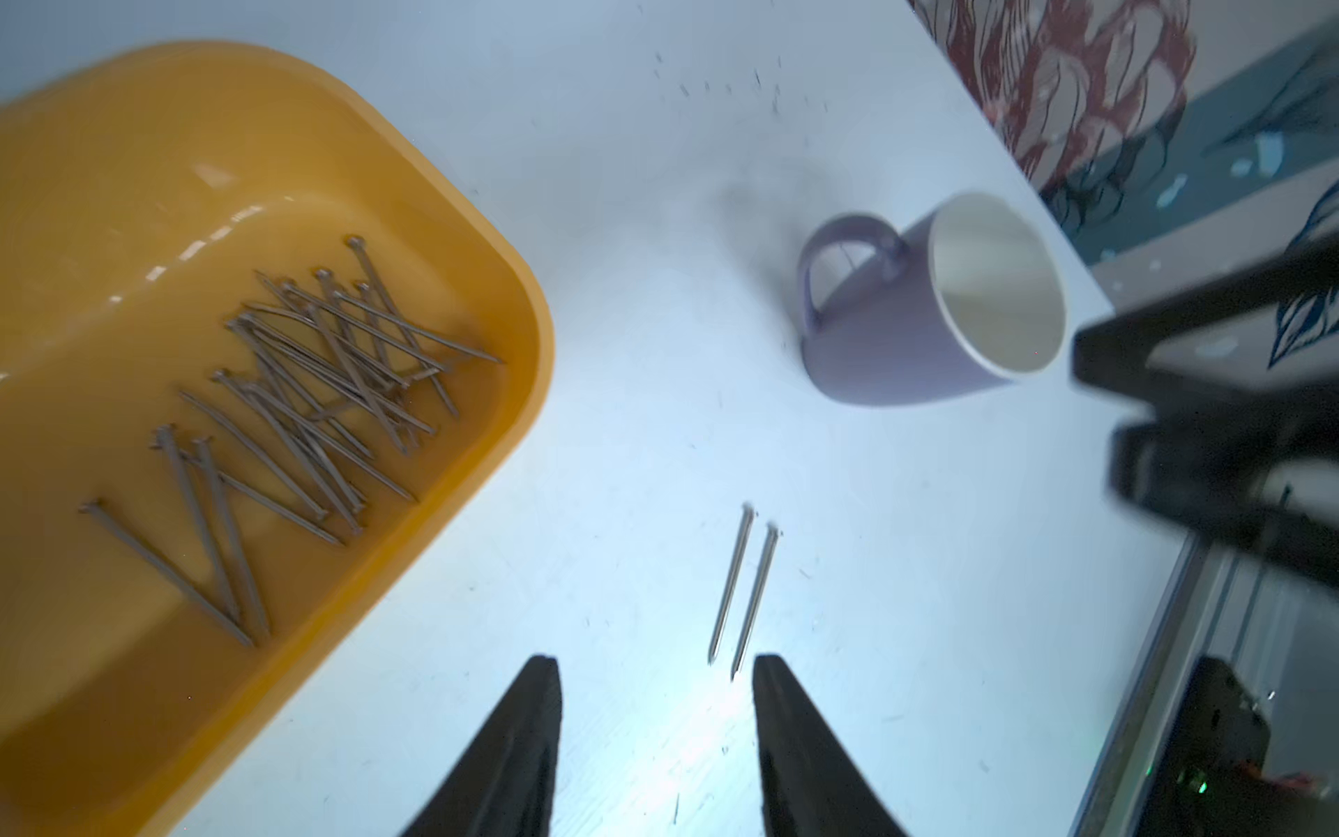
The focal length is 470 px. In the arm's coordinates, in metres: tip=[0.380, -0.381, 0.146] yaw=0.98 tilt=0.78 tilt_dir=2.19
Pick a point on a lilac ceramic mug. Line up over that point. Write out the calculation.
Lilac ceramic mug: pixel (941, 321)
Where the gripper would land: (567, 598)
Gap right in the picture ~ 0.127 m
Gap up in the picture ~ 0.103 m
Picture right, in the arm's axes = (cos(yaw), sin(yaw)) = (cos(0.98), sin(0.98)) = (0.557, 0.830)
Picture up, in the arm's axes = (-sin(yaw), cos(yaw)) = (-0.830, 0.557)
Move = gap right * picture right + gap up * picture up = 0.127 * (0.557, 0.830) + 0.103 * (-0.830, 0.557) = (-0.015, 0.163) m
Goal = tip + move = (0.380, -0.381) + (-0.015, 0.163) = (0.365, -0.218) m
Length of the move = sqrt((-0.015)**2 + 0.163**2) = 0.164 m
Already lined up (within 0.02 m)? 0.164 >= 0.02, so no
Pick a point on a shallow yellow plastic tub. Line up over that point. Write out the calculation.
Shallow yellow plastic tub: pixel (197, 164)
Where the gripper would land: (567, 598)
Gap right in the picture ~ -0.147 m
Gap up in the picture ~ 0.152 m
Picture right, in the arm's axes = (cos(yaw), sin(yaw)) = (cos(0.98), sin(0.98)) = (0.557, 0.830)
Picture up, in the arm's axes = (-sin(yaw), cos(yaw)) = (-0.830, 0.557)
Move = gap right * picture right + gap up * picture up = -0.147 * (0.557, 0.830) + 0.152 * (-0.830, 0.557) = (-0.208, -0.037) m
Goal = tip + move = (0.380, -0.381) + (-0.208, -0.037) = (0.172, -0.418) m
Length of the move = sqrt((-0.208)**2 + (-0.037)**2) = 0.211 m
Already lined up (within 0.02 m)? 0.211 >= 0.02, so no
